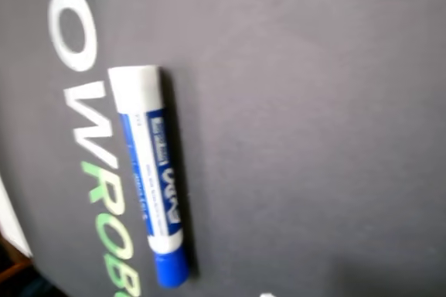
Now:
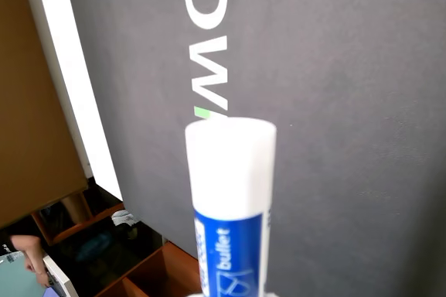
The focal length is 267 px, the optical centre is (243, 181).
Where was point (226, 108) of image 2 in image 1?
[115, 165]
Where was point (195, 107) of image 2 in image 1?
[82, 162]
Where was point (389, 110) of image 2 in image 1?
[289, 183]
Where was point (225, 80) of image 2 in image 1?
[109, 134]
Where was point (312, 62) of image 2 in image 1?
[196, 120]
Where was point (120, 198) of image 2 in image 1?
[32, 255]
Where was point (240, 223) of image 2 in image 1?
moved
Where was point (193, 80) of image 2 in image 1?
[75, 130]
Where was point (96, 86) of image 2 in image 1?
out of view
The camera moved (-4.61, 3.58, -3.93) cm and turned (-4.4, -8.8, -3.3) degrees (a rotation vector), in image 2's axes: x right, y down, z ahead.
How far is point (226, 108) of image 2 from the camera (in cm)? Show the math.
Same point in image 1: (115, 165)
Lens distortion: small
With the camera's turn undone = (115, 165) rotated by (4.4, 8.8, 3.3) degrees = (163, 140)
Parallax in x = 163 − 226 = -63 px
Pixels from centre = 163 − 243 = -80 px
Depth = (focal length × move right − pixels from centre × move ahead) / parallax = (267 × (-4.61) − (-80) × (-3.93)) / (-63) = (-1230.87 − 314.4) / (-63) = -1545.27 / (-63) = 24.5 cm
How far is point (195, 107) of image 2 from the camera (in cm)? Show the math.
Same point in image 1: (82, 162)
Lens distortion: small
With the camera's turn undone = (82, 162) rotated by (4.4, 8.8, 3.3) degrees = (134, 136)
Parallax in x = 134 − 195 = -61 px
Pixels from centre = 134 − 243 = -109 px
Depth = (focal length × move right − pixels from centre × move ahead) / parallax = (267 × (-4.61) − (-109) × (-3.93)) / (-61) = (-1230.87 − 428.37) / (-61) = -1659.24 / (-61) = 27.2 cm
